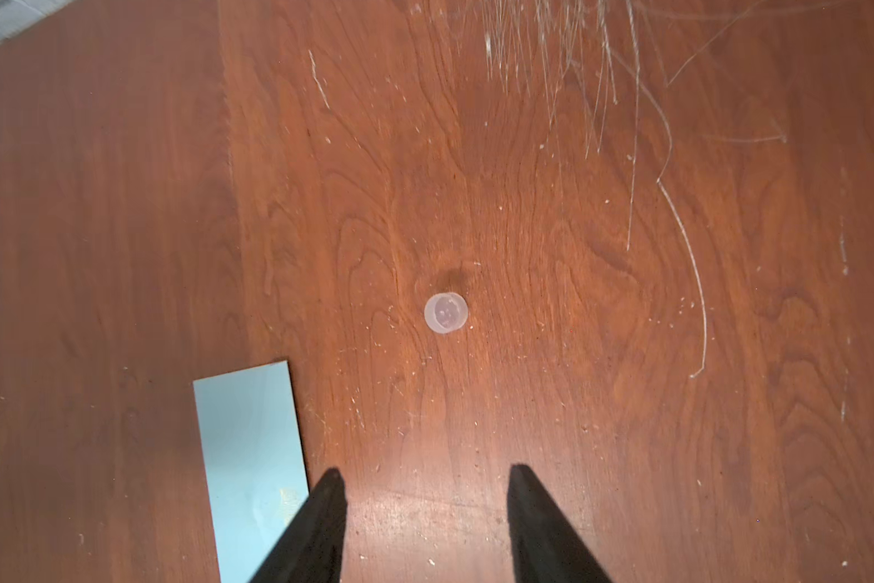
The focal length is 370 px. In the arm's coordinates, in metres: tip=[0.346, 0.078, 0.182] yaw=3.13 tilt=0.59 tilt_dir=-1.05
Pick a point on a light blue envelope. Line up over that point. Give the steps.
Light blue envelope: at (246, 410)
Going straight down, the gripper lands at: (501, 358)
Offset right in the image ≈ -0.220 m
Offset up in the image ≈ -0.055 m
Image right, in the arm's axes = (cos(yaw), sin(yaw)) = (cos(3.13), sin(3.13)) = (-1.000, 0.012)
Image up, in the arm's axes = (-sin(yaw), cos(yaw)) = (-0.012, -1.000)
Move = offset right * image right + offset up * image up = -0.220 * (-1.000, 0.012) + (-0.055) * (-0.012, -1.000) = (0.221, 0.052) m
New position = tip + move = (0.346, 0.078) + (0.221, 0.052) = (0.567, 0.130) m
Length of the move = sqrt(0.221^2 + 0.052^2) = 0.227 m
Lined up before the move (within 0.02 m)? 0.227 >= 0.02, so no
